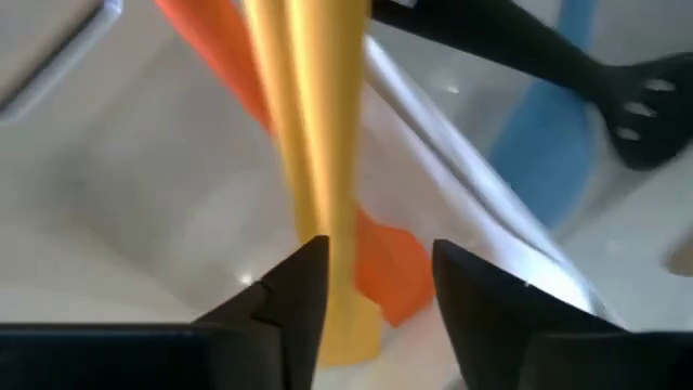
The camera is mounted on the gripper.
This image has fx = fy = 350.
Q1. what's the in-plane offset to the yellow utensil at x=314, y=163 from the tool tip's line
(in centimeters)
A1. 2.1 to the left; 2.7 up

Q2. What's the distance between the gripper's fingertips and the orange spatula at x=386, y=265 in centimeters?
A2. 6.6

